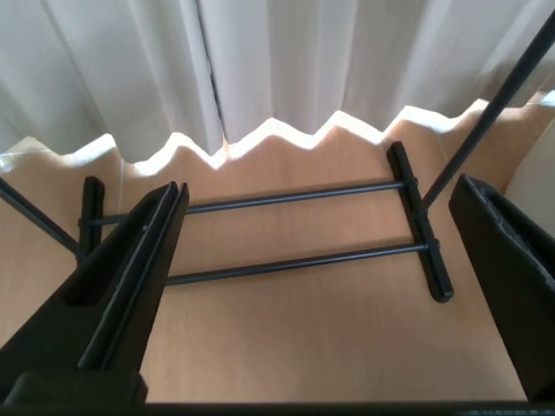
the spot at (78, 209) camera distance (centimeters): 90.5
which nearer the spot at (97, 45) or the spot at (35, 237): spot at (97, 45)
the spot at (318, 54) camera depth (centimeters): 76.2
nearer to lens (the spot at (243, 304) / the spot at (90, 54)): spot at (90, 54)
measured distance the spot at (243, 304) to the spot at (97, 45) (centimeters): 56.3
distance from camera to the spot at (239, 236) (centimeters): 87.2
the spot at (318, 54)–the spot at (78, 209) distance (centimeters): 65.7
